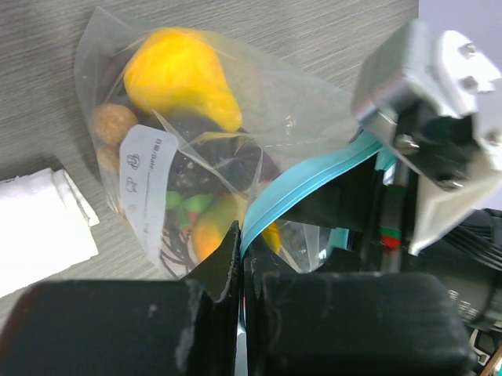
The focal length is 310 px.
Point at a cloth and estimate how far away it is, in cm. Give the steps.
Location: (48, 217)
Opposite edges: (49, 169), (49, 276)
Size in pixels = 276 - 169 = 107 px
Actual size ≈ 8.8 cm
Depth = focal length × actual size / size in pixels = 310 × 8.8 / 107 = 25.5 cm
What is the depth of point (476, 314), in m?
0.143
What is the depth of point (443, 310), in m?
0.032
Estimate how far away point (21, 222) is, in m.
0.226
